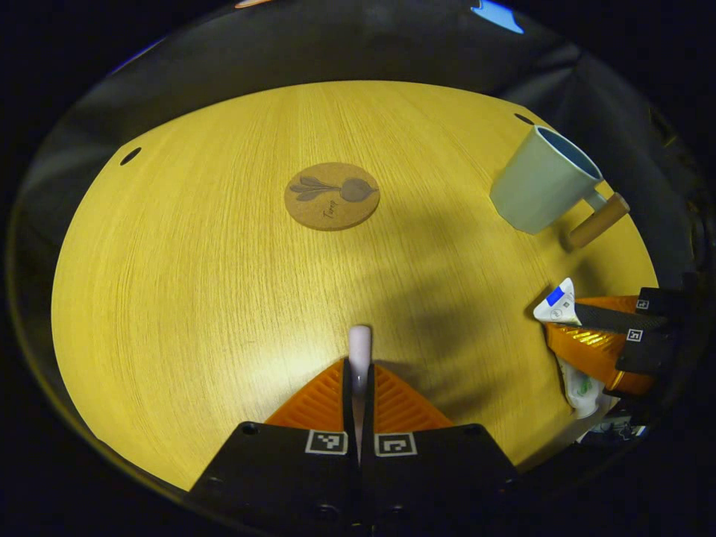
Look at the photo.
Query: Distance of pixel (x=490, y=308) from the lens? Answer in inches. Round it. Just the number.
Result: 7
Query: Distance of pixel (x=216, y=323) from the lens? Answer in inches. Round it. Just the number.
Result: 7
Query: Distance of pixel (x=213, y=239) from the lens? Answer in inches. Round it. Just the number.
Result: 8
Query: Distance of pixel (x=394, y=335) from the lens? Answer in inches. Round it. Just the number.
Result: 7
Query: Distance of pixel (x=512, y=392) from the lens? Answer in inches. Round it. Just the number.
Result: 6
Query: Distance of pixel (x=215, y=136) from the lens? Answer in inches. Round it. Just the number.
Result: 10
